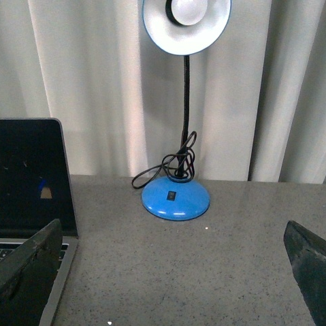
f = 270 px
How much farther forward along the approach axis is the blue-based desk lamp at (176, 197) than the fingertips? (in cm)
approx. 34.9 centimeters
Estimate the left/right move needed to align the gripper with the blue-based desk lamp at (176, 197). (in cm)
5.0 centimeters right
